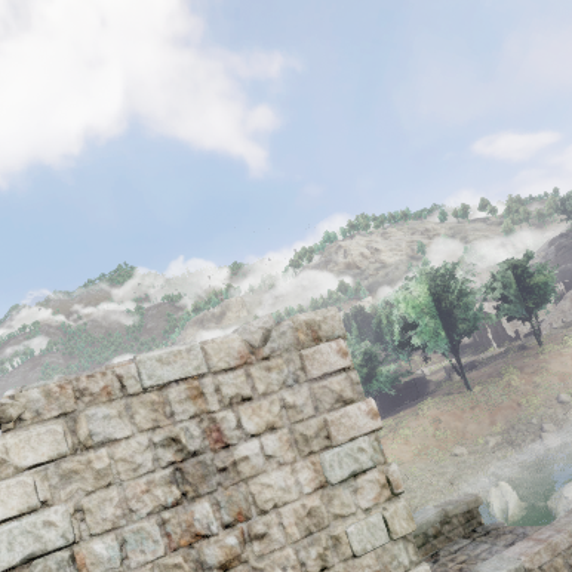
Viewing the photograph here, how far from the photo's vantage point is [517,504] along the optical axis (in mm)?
28016

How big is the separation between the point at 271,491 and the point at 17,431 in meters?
2.77

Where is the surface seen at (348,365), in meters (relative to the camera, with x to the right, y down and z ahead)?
(0.79, 1.07, 6.10)

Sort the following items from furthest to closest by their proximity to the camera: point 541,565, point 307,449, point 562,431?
point 562,431
point 541,565
point 307,449

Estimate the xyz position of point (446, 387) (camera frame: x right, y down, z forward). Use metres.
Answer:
(16.82, 11.15, 50.42)

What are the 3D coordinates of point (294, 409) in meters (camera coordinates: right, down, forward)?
(0.08, 1.54, 5.65)

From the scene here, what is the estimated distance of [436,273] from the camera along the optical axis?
4511 cm

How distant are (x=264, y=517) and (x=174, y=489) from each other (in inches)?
42.4

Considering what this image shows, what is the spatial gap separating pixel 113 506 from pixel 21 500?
856mm

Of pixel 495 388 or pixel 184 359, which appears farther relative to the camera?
pixel 495 388

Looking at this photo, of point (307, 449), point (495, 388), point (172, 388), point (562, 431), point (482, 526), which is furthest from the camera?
point (495, 388)

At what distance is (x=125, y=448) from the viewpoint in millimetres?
4764

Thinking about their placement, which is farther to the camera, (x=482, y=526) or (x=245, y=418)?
(x=482, y=526)

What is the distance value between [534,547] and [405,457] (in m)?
32.5

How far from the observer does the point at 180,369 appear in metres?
5.24

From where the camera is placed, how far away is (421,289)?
45535 mm

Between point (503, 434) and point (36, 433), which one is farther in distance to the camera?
point (503, 434)

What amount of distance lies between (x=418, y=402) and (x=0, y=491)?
48900mm

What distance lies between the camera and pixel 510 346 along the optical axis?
61332 mm

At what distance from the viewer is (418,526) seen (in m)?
10.4

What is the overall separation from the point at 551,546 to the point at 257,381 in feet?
20.1

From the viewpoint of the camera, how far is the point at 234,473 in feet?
16.8

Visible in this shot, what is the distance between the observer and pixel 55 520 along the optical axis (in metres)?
4.25
